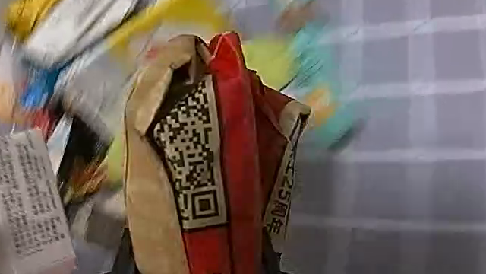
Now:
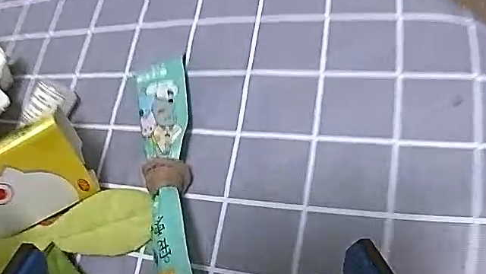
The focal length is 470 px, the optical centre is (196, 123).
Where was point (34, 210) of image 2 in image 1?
hidden
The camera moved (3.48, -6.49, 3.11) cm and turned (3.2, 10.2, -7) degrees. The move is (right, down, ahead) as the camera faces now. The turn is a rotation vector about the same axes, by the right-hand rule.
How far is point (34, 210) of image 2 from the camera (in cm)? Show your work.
Same point in image 1: hidden, so can't triangulate
Depth by eye ~ 22.1 cm
